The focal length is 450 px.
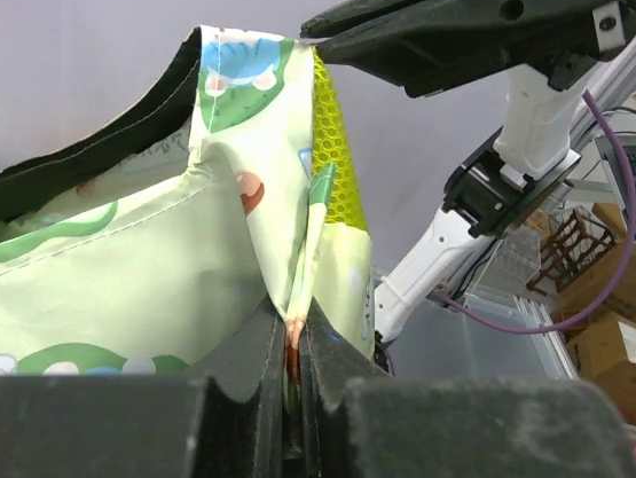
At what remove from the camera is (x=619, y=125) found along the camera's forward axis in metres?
0.72

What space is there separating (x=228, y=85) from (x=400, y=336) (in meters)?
0.74

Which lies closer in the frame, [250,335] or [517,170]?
[250,335]

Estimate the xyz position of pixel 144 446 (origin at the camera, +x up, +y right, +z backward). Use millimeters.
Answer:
(-15, -12, -31)

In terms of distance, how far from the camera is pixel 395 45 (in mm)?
196

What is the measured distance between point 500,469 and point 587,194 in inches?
36.86

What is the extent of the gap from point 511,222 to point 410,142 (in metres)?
0.28

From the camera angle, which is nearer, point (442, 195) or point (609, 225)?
point (442, 195)

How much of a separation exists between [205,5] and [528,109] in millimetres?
450

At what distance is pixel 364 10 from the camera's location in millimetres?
174

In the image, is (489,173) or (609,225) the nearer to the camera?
(489,173)

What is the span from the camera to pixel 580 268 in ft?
8.35

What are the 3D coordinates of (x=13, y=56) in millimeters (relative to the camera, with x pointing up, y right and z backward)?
(290, -484, -687)

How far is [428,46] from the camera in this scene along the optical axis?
20.4cm

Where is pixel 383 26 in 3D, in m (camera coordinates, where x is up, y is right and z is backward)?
(0.083, 0.026, -0.177)

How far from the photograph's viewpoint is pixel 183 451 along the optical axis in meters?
0.03

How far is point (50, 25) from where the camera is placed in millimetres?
651

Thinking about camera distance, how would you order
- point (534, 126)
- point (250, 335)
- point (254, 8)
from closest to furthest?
point (250, 335) < point (534, 126) < point (254, 8)

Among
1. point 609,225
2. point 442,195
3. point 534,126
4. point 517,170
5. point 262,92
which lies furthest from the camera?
point 609,225

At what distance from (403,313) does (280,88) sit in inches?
18.90

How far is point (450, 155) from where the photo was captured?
2.547ft

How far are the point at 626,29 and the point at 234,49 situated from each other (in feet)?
0.57

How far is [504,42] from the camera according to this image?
0.21 metres
